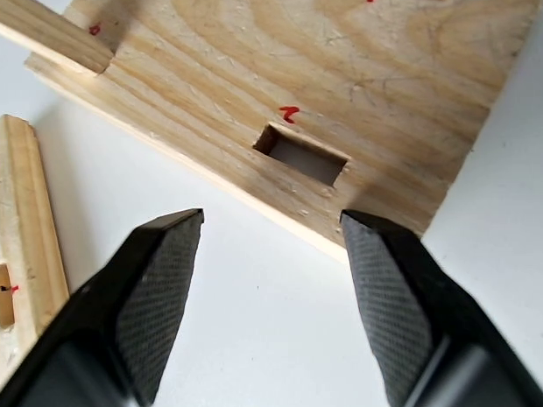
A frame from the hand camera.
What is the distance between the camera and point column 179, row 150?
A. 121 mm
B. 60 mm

A.

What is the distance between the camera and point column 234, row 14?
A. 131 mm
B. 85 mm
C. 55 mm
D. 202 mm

A.

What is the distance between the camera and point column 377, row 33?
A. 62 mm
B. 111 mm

B.

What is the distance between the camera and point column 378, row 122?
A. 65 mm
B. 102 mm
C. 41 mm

B.

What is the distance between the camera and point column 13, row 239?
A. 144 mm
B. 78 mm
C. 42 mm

A.

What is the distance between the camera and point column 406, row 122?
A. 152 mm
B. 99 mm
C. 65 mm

B.

